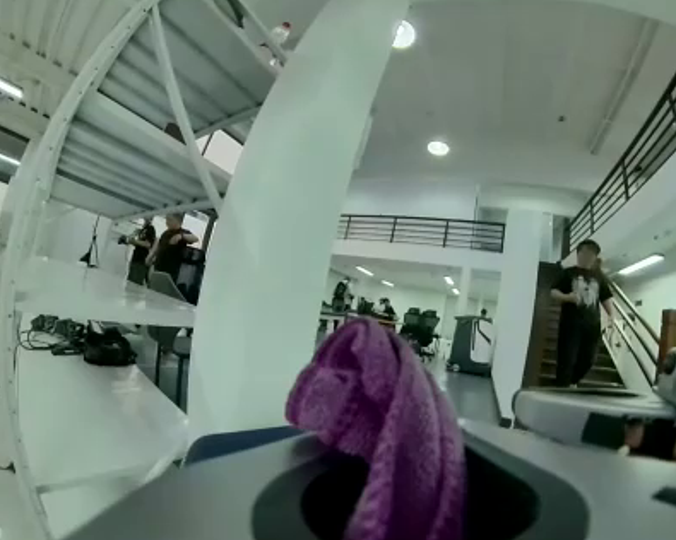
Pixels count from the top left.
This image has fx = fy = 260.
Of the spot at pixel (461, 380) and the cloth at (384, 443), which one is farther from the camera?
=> The spot at pixel (461, 380).
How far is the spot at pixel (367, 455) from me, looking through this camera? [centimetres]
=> About 6.7 centimetres.
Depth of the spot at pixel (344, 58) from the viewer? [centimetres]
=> About 69.9 centimetres.
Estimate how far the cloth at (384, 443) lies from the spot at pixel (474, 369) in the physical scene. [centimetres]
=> About 426.8 centimetres.
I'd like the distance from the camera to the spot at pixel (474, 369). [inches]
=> About 136.2 inches.
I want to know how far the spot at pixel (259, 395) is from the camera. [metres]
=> About 0.603 metres.
